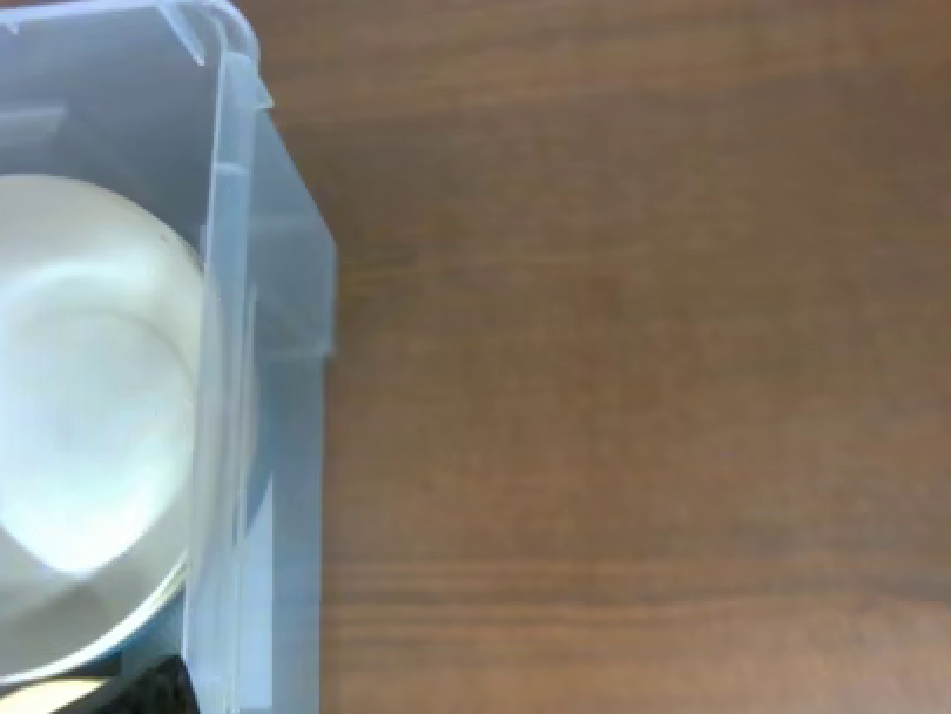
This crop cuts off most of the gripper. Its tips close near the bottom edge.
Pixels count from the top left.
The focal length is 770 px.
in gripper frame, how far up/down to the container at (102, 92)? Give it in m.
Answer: up: 0.065
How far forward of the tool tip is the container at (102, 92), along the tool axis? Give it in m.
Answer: 0.258
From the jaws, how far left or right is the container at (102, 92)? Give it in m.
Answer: left: 0.186
